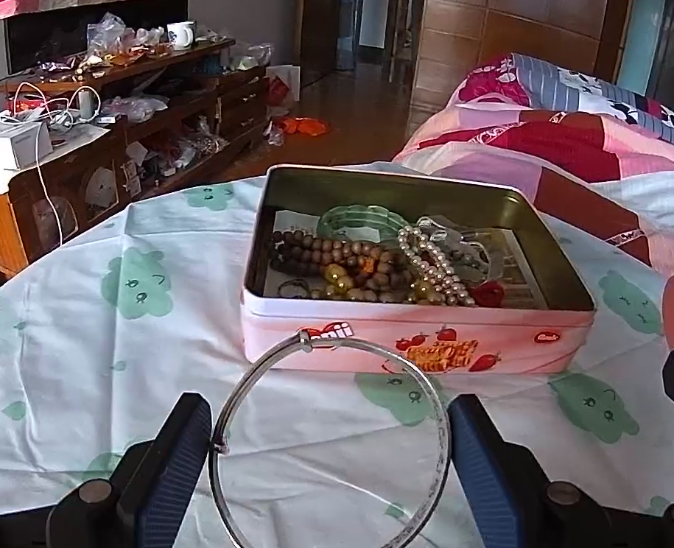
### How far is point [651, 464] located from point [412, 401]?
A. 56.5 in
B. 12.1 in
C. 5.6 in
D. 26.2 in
C

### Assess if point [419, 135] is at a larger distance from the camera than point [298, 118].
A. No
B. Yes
A

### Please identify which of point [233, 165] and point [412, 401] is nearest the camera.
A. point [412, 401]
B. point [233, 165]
A

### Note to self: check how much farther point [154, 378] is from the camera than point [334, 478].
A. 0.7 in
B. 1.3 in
B

